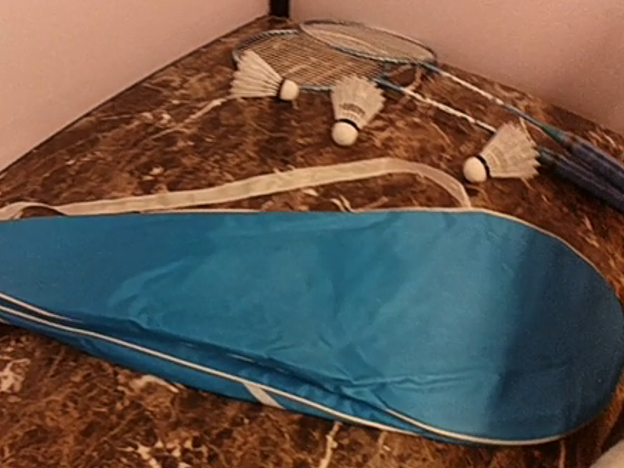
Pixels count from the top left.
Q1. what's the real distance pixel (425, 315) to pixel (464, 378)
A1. 2.4 in

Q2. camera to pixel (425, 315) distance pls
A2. 14.4 in

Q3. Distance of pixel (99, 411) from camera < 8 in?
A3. No

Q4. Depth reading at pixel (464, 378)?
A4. 12.8 in

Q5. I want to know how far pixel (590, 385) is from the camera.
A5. 12.8 in

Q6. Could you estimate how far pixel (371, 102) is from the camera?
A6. 21.6 in

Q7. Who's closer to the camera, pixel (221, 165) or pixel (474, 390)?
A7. Pixel (474, 390)

